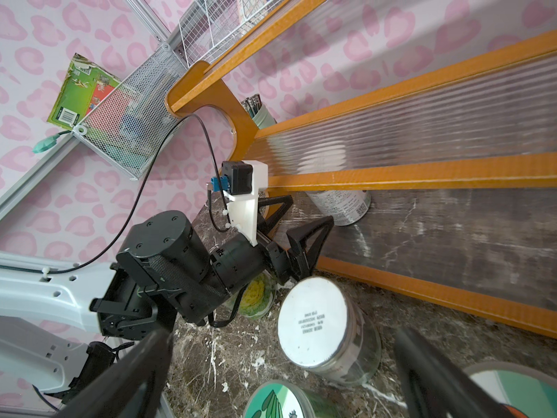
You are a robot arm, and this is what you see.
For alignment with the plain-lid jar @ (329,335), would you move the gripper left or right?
right
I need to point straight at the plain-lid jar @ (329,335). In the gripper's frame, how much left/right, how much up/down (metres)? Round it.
right by 0.05 m; down by 0.12 m
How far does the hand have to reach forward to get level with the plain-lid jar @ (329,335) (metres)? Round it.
about 0.09 m
